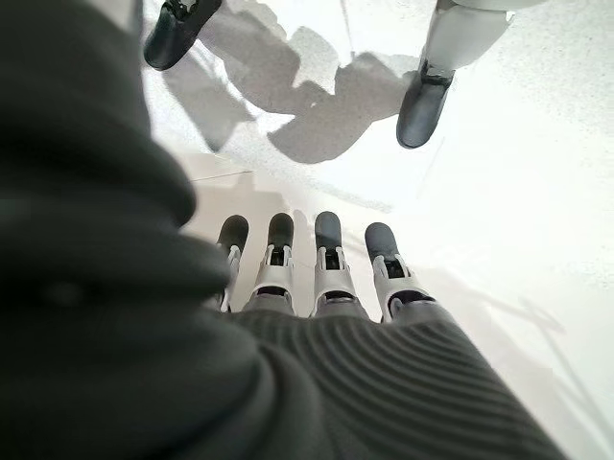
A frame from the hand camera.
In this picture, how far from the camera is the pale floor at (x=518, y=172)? 469 millimeters
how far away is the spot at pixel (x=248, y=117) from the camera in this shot 509 millimeters
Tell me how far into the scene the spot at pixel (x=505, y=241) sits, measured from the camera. 490 millimeters
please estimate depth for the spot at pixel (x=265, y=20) 480 millimeters
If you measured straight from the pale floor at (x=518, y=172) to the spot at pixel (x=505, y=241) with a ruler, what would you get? 118 millimeters
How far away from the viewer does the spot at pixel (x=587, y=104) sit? 433 millimeters
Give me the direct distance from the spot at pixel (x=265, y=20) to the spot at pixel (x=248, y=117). 159 millimeters
